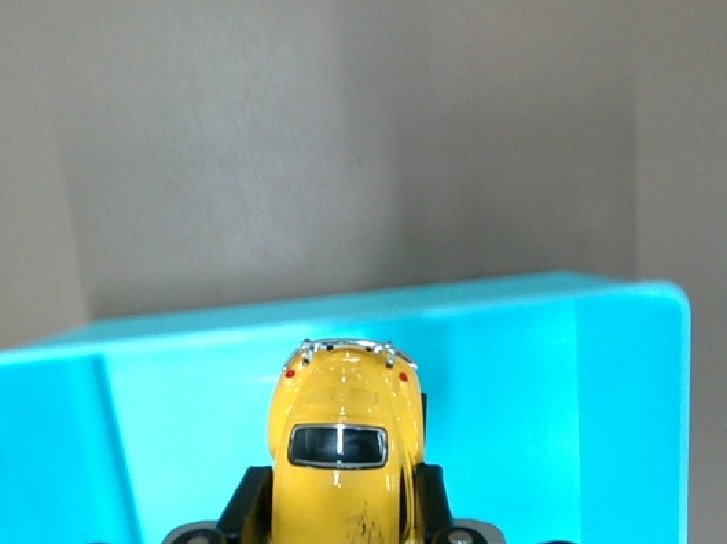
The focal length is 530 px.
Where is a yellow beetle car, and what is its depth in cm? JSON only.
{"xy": [345, 427], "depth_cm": 13.8}
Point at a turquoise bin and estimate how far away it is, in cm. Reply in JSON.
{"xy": [116, 430], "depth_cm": 32.6}
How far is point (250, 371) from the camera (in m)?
0.325
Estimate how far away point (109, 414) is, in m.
0.322
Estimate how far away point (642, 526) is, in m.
0.294
